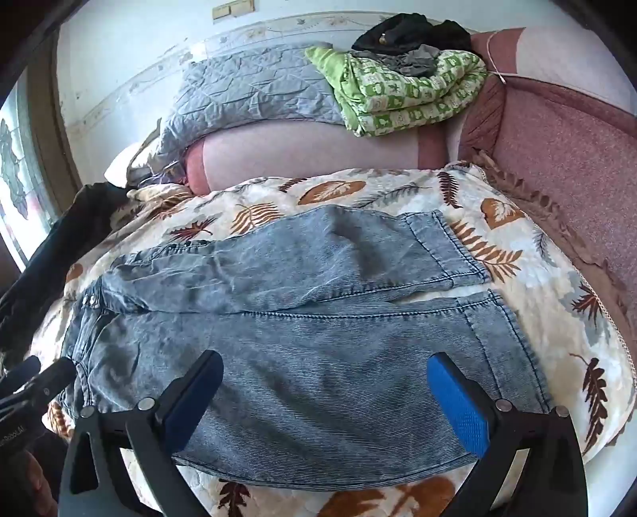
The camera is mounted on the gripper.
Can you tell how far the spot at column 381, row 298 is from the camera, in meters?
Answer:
Roughly 0.254 meters
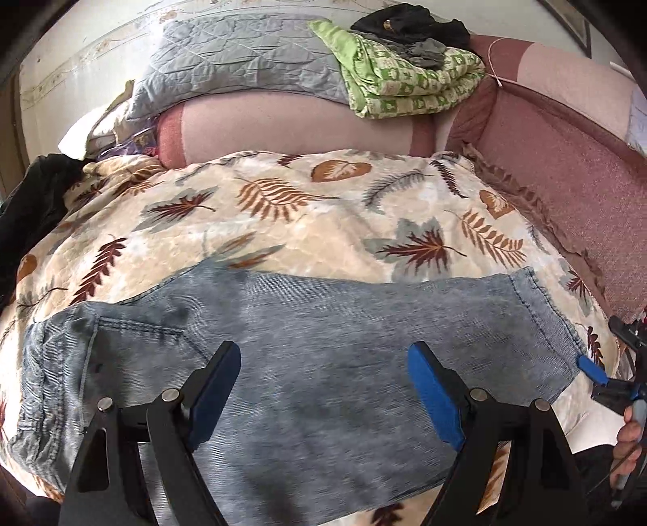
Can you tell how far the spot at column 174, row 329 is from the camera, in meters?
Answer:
Roughly 0.191 meters
